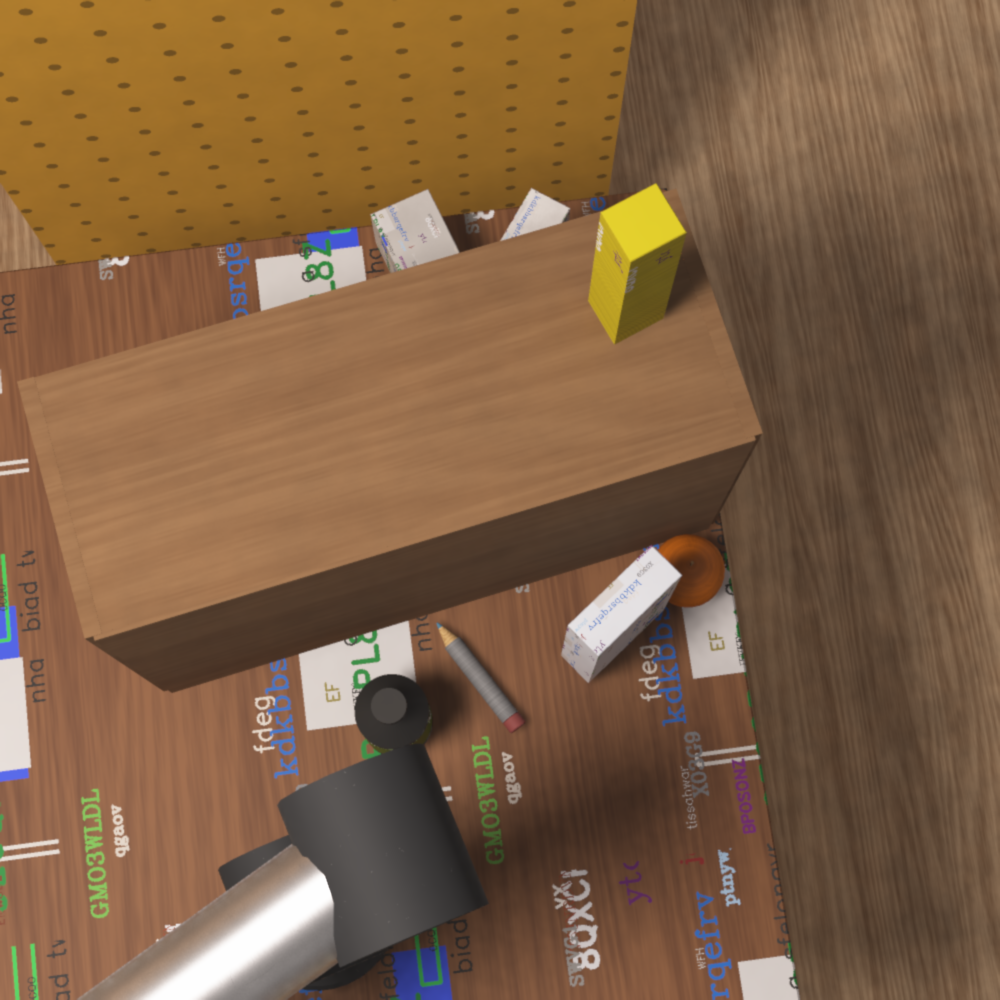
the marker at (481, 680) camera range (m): 1.68
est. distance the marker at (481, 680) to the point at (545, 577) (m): 0.11
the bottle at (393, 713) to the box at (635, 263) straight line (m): 0.49
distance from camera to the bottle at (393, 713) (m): 1.55
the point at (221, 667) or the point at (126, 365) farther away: point at (221, 667)
